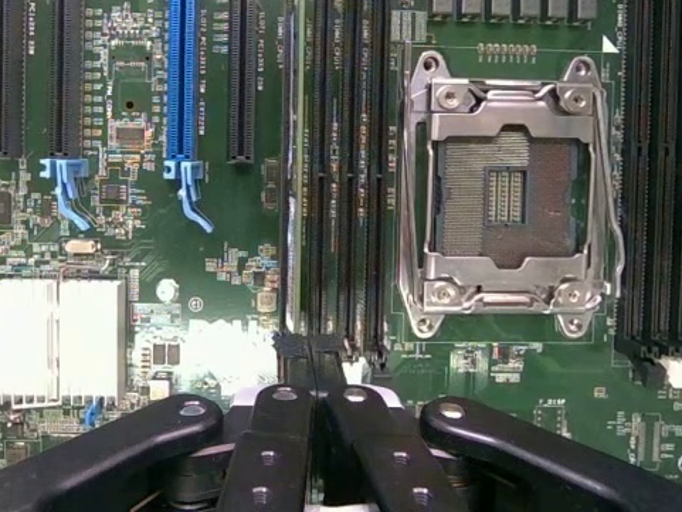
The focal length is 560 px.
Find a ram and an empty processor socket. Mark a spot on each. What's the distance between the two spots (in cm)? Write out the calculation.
Ram: pixel (295, 115), depth ≈ 20.0 cm
Empty processor socket: pixel (511, 197), depth ≈ 20.3 cm
Gap across the image ≈ 8.4 cm
Depth gap = 20.3 - 20.0 = 0.3 cm
Straight-line distance = √(gap across the image² + depth gap²) = √(8.4² + 0.3²) = 8.4 cm
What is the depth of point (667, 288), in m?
0.205
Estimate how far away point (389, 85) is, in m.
0.202
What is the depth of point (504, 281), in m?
0.201
